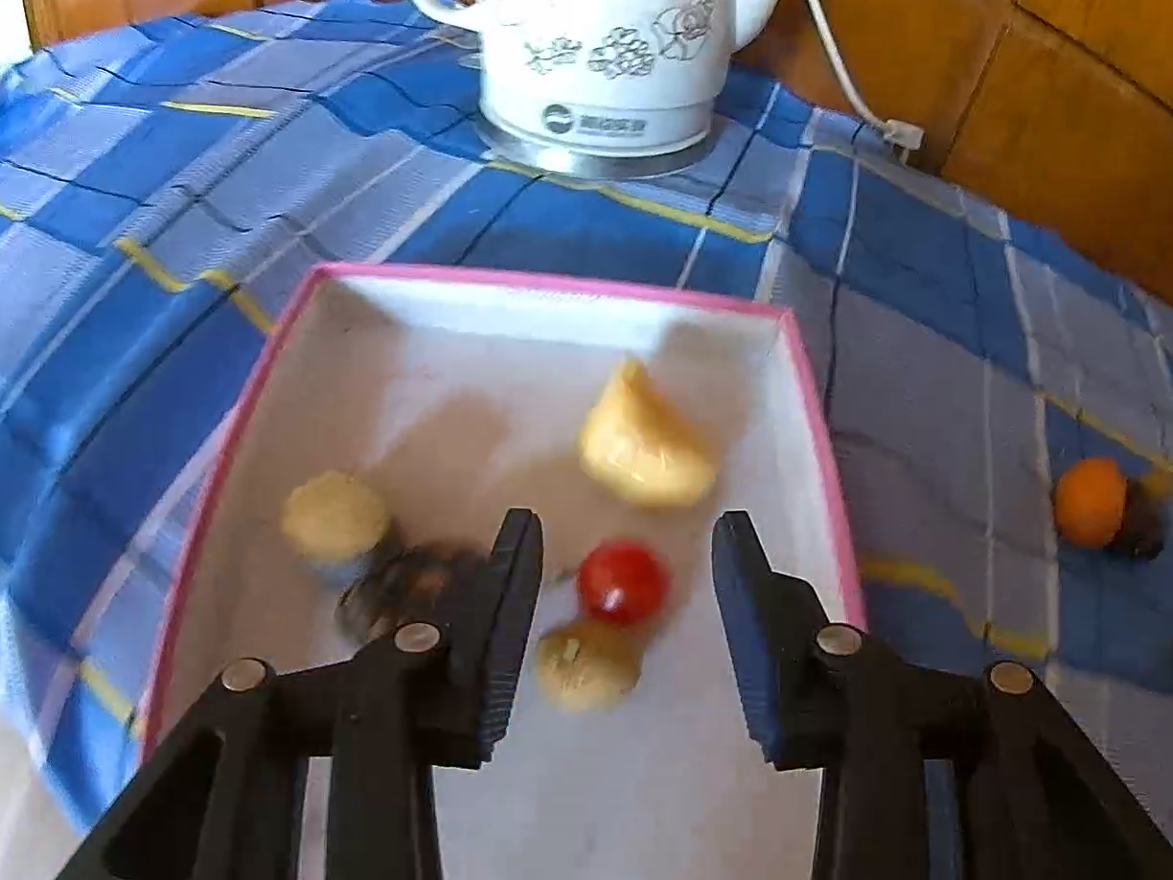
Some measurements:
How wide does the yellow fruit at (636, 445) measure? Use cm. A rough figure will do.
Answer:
Somewhere near 4 centimetres.
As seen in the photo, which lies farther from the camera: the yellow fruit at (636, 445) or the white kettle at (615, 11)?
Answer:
The more distant is the white kettle.
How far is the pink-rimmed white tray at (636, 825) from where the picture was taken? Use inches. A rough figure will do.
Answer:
It's about 5 inches away.
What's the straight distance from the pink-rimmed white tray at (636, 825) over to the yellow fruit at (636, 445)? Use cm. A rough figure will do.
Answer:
Roughly 11 centimetres.
